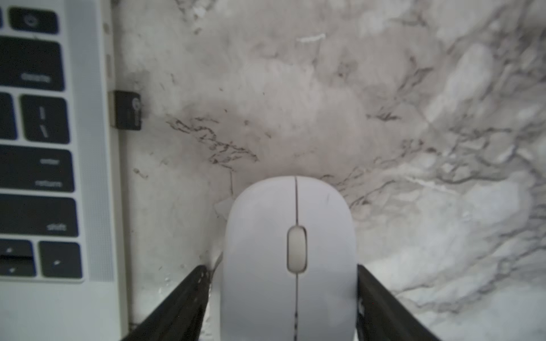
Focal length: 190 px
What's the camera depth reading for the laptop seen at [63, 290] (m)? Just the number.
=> 0.087
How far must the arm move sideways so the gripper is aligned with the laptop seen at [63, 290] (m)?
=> left: 0.097
